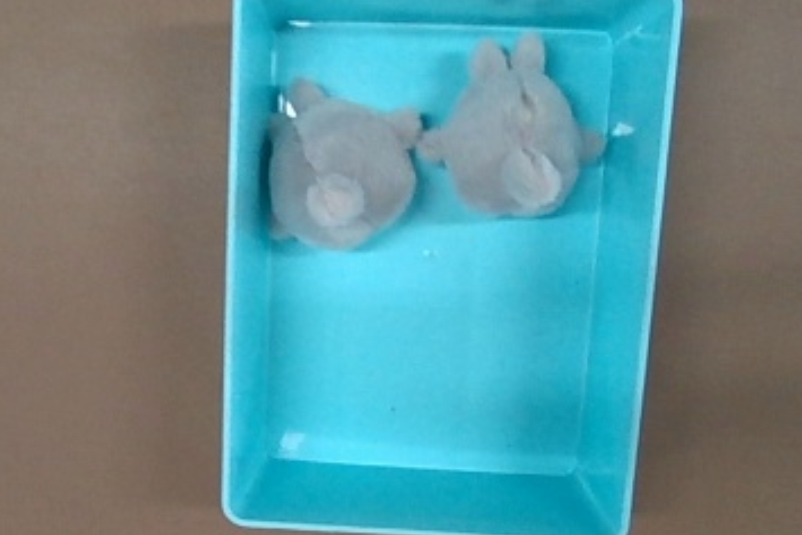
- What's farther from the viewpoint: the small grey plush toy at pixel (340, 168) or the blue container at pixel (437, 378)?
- The blue container sits farther back.
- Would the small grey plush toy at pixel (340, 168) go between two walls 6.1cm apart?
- nope
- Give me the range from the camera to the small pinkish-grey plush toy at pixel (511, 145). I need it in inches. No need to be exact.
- About 20in from the camera.
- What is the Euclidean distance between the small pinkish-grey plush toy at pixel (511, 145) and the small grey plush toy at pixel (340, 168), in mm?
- Best guess: 99mm.
